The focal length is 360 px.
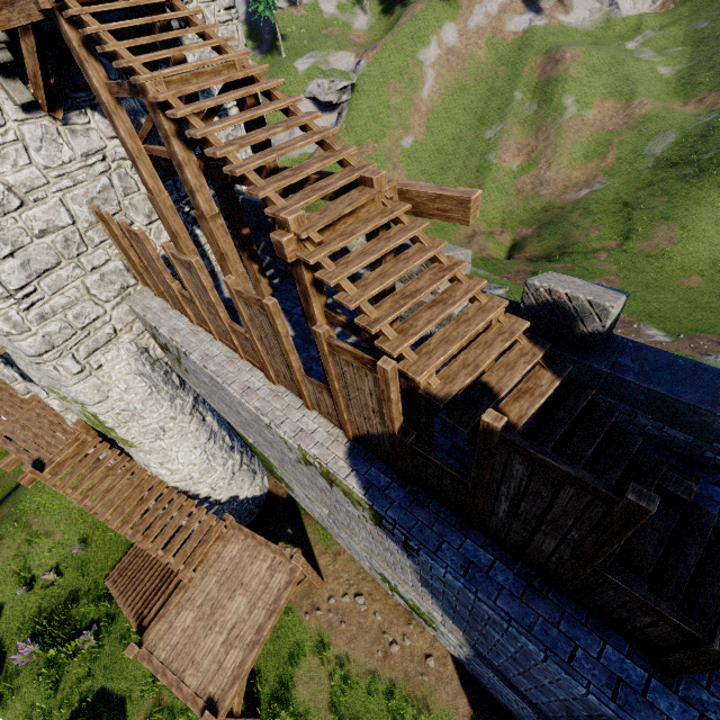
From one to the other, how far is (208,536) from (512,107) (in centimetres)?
5989

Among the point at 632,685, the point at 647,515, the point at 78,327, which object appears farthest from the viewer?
the point at 78,327

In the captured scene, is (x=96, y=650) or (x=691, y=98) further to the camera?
(x=691, y=98)

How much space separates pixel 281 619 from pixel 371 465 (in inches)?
432

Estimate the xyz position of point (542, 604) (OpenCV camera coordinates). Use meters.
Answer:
(1.91, 2.55, 3.76)

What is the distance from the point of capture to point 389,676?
37.3 feet

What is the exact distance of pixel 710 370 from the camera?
5406 mm

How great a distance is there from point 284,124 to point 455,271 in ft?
10.4

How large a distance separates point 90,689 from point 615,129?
210 feet

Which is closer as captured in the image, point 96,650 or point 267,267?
point 267,267

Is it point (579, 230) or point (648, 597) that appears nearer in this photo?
point (648, 597)

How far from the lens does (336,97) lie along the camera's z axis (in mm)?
50969

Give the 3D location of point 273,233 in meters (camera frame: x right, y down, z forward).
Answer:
(-1.08, -1.59, 4.52)

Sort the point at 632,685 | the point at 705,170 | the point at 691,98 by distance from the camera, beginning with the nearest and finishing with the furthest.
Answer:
the point at 632,685 → the point at 705,170 → the point at 691,98

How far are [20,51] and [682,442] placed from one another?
13.2m

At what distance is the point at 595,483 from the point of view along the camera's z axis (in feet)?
8.16

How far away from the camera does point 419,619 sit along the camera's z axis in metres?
11.5

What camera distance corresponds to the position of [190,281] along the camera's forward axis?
6.46 m

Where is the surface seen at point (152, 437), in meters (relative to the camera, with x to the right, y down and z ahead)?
(-6.20, 2.30, 10.76)

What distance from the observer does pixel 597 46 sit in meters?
49.0

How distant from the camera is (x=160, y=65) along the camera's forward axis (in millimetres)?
8875

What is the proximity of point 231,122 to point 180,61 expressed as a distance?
3.24 m

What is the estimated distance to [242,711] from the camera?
10.4 metres
